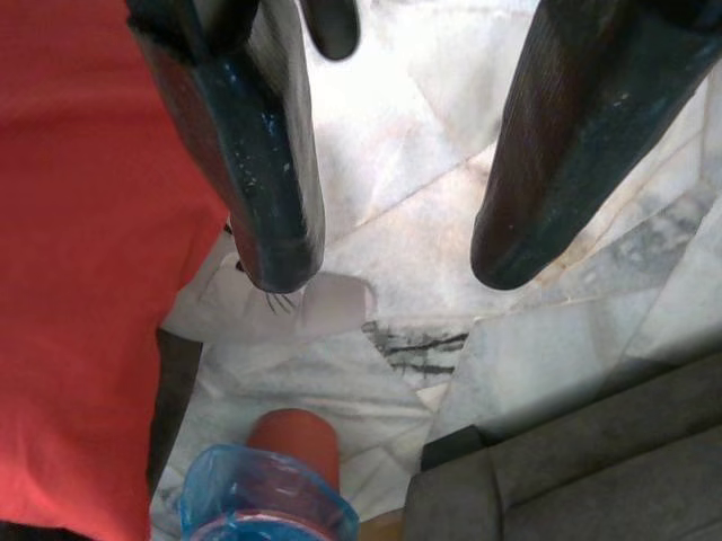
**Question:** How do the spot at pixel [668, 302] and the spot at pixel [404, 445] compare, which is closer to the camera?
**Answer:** spot at pixel [668, 302]

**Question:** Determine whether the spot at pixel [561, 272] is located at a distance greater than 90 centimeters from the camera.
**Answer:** no

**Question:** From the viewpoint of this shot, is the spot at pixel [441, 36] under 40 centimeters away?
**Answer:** no

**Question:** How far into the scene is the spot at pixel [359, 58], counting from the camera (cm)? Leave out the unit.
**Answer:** 60.0

